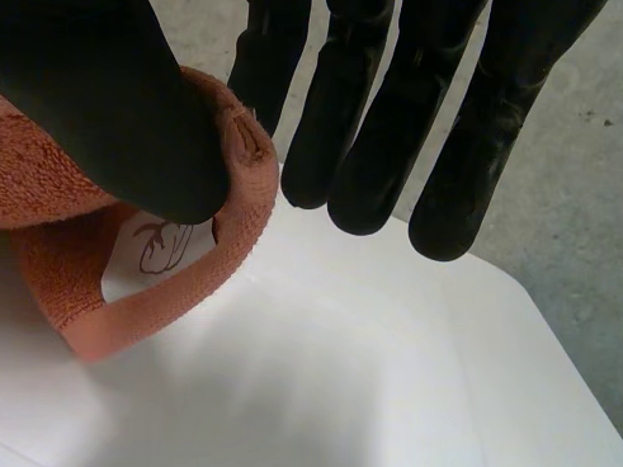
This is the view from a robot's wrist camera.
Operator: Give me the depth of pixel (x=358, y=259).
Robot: 43.3 cm
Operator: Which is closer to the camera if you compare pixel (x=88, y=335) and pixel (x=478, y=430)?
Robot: pixel (x=88, y=335)
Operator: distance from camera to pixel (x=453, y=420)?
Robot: 26.8 cm
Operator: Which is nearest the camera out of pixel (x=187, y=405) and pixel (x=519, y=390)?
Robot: pixel (x=187, y=405)
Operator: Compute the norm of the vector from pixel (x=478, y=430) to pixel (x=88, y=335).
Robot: 20.9 cm
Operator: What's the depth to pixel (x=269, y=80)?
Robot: 14.9 cm
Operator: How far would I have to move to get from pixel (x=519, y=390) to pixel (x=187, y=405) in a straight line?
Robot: 24.9 cm
